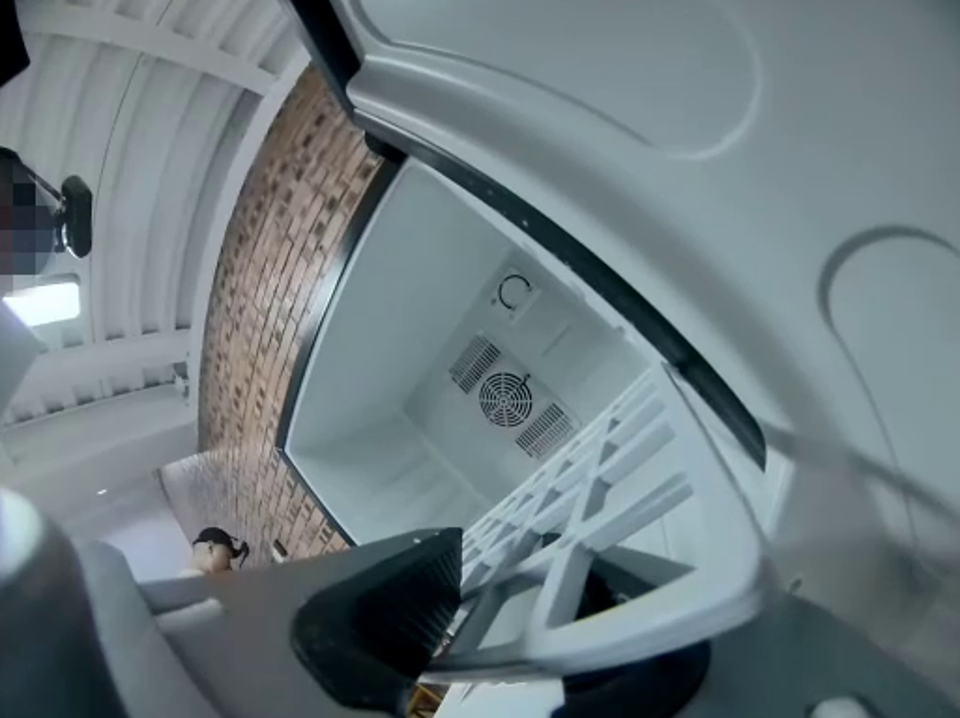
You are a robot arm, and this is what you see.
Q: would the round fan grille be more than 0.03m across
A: Yes.
